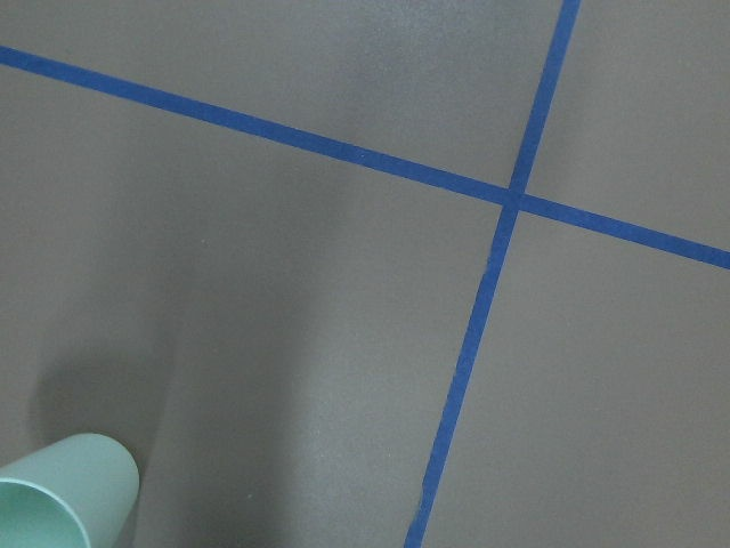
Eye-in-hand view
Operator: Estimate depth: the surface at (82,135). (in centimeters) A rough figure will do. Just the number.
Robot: 30
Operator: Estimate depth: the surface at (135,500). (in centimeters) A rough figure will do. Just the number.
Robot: 31
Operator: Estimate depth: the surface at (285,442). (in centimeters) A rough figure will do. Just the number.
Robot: 32
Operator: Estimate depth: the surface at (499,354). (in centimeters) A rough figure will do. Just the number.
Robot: 32
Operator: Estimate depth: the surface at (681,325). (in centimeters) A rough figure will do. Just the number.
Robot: 32
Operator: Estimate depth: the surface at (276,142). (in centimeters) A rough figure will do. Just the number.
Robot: 30
